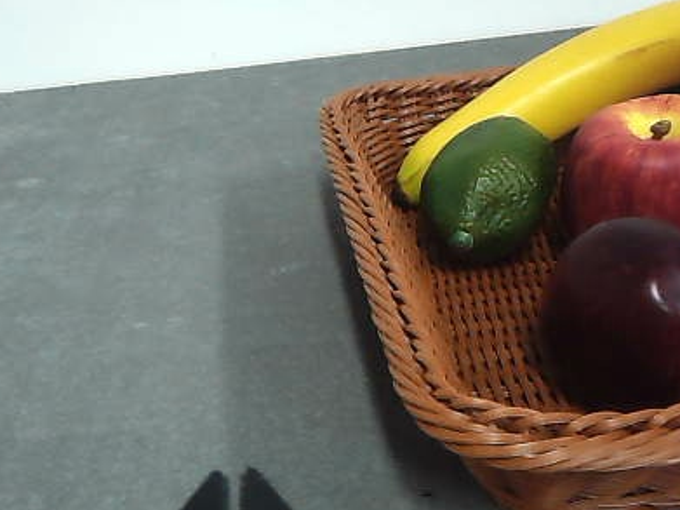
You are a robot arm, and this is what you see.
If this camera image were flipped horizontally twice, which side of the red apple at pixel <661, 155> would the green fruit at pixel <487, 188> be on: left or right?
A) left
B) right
A) left
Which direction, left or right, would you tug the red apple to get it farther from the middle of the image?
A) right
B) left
A) right
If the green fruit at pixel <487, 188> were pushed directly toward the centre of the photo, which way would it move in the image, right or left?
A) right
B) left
B) left
